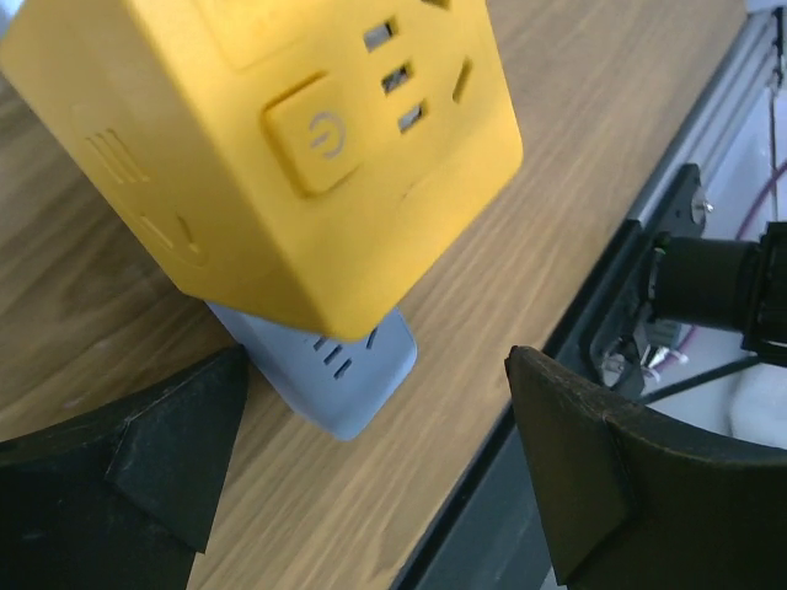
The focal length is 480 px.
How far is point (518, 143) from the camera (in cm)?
9.4
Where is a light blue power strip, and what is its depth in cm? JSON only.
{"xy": [337, 384], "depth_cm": 14.7}
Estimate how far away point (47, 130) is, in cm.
11.3
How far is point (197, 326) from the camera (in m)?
0.144
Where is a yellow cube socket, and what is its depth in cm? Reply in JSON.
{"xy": [296, 153], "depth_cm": 6.1}
